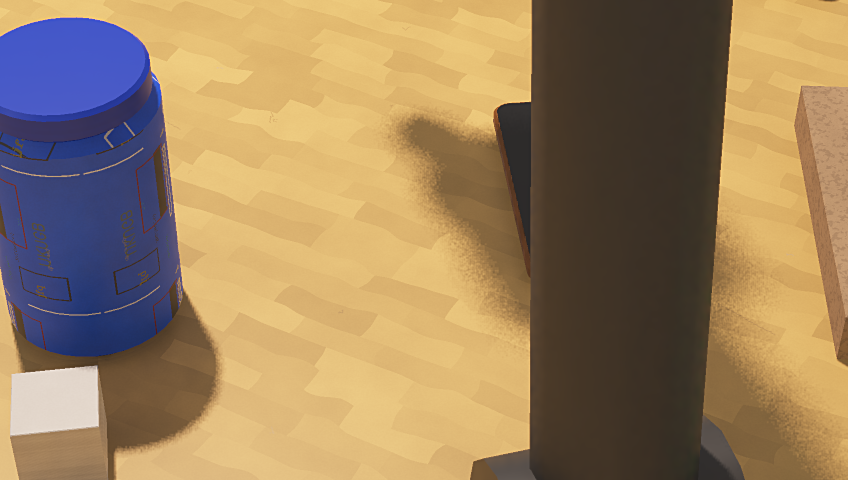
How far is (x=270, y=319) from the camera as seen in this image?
885mm

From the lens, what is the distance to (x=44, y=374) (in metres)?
0.801

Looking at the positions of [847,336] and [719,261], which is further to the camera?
[719,261]

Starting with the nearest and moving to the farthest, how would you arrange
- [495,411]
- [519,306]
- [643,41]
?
[643,41]
[495,411]
[519,306]

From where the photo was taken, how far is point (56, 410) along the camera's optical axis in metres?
0.784

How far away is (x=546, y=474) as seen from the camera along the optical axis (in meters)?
0.595

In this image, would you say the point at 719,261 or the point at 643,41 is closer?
the point at 643,41

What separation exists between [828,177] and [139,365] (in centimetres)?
36.9

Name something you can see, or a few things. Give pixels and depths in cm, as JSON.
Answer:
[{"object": "jar", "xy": [84, 189], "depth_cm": 79.0}]

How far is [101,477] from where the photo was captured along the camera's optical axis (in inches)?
31.45

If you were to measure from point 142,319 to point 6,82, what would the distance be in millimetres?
138

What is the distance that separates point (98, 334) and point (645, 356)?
0.371 meters

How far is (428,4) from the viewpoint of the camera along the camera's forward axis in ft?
3.611

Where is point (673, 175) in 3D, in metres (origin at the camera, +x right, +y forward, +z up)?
(0.073, 0.518, 0.019)

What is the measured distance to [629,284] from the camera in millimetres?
537

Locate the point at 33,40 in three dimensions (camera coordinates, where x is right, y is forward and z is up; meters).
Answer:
(-0.179, 0.810, 0.091)

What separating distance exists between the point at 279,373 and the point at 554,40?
38.8 centimetres

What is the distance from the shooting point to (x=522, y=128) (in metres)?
0.992
